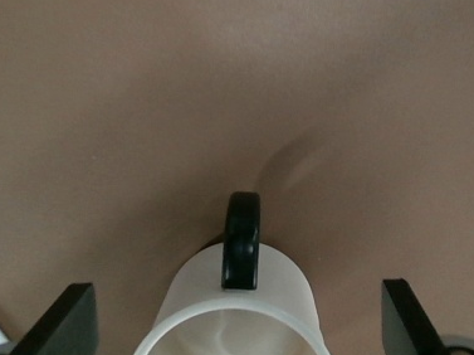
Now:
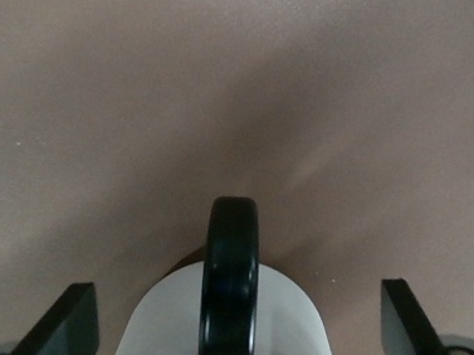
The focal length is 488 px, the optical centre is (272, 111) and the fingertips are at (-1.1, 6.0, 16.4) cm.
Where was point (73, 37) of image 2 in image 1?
[133, 83]
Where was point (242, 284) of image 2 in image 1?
[249, 244]
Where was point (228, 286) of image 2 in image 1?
[239, 246]
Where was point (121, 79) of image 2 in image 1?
[166, 113]
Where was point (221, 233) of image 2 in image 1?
[236, 213]
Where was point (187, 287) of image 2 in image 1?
[213, 257]
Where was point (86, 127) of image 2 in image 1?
[140, 147]
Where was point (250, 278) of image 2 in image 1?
[254, 240]
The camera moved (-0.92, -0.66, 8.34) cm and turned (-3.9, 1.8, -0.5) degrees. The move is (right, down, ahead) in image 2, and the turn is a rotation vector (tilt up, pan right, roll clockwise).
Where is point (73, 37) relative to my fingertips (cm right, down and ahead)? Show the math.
In image 1: (133, 83)
Lens distortion: small
Without the rotation = (133, 83) rotated by (3.9, -1.8, 0.5) degrees = (116, 48)
Parallax in x = 116 - 73 = 43 px
Pixels from centre = 116 - 272 = -156 px
Depth = (focal length * move right - pixels from centre * move ahead) / parallax = (488 * (-0.92) - (-156) * 8.34) / 43 = (-448.96 - (-1301.04)) / 43 = 852.08 / 43 = 19.8 cm
Right of the camera = (x - centre x) * depth / focal length = (73 - 272) * 19.8 / 488 = -8.1 cm
Down from the camera = (y - centre y) * depth / focal length = (37 - 111) * 19.8 / 488 = -3.0 cm
From the fingertips = (right, down, depth) - fingertips = (-8.1, -3.0, 19.8) - (-1.1, 6.0, 16.4) = (-7.0, -9.0, 3.4) cm
Would closing now pinch that exact spot? no
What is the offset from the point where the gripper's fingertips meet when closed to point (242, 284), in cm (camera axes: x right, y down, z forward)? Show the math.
In image 1: (249, 244)
Lens distortion: small
Without the rotation = (249, 244) rotated by (3.9, -1.8, 0.5) degrees = (233, 209)
Parallax in y = 209 - 284 = -75 px
Pixels from centre = 209 - 111 = 98 px
Depth = (focal length * move down - pixels from centre * move ahead) / parallax = (488 * (-0.66) - 98 * 8.34) / (-75) = (-322.08 - 817.32) / (-75) = -1139.4 / (-75) = 15.2 cm
Right of the camera = (x - centre x) * depth / focal length = (242 - 272) * 15.2 / 488 = -0.9 cm
Down from the camera = (y - centre y) * depth / focal length = (284 - 111) * 15.2 / 488 = 5.4 cm
From the fingertips = (right, down, depth) - fingertips = (-0.9, 5.4, 15.2) - (-1.1, 6.0, 16.4) = (0.2, -0.6, -1.2) cm
Would closing now pinch that exact spot? yes
